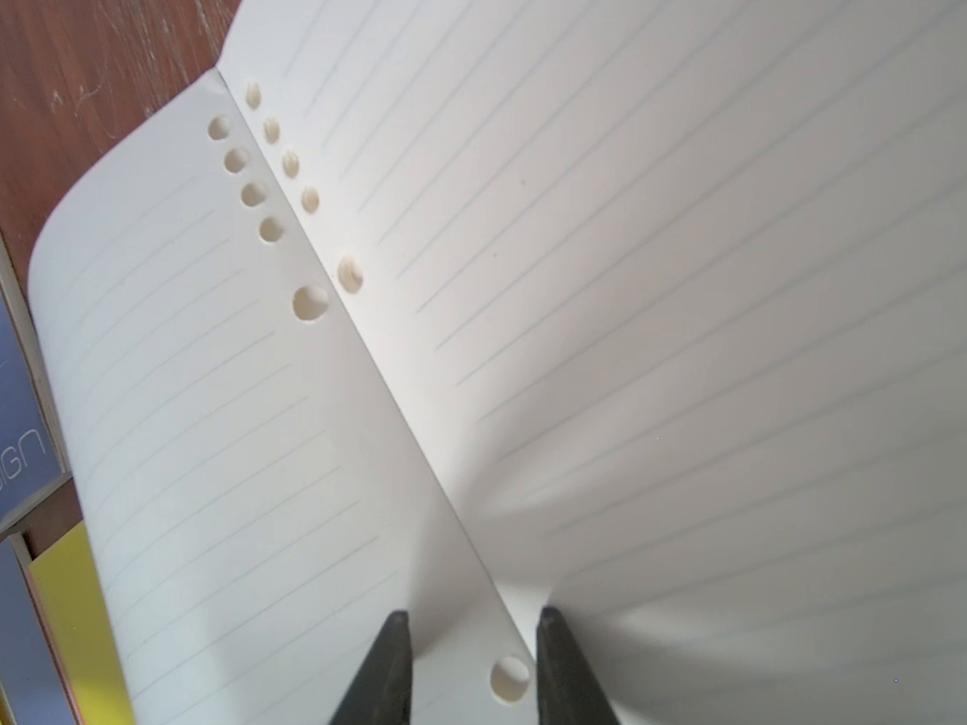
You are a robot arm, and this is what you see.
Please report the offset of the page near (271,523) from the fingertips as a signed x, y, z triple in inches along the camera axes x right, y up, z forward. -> (-1.9, 0.7, 0.6)
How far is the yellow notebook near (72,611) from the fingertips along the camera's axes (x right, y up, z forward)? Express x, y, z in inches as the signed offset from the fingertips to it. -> (-7.9, -2.3, 5.4)
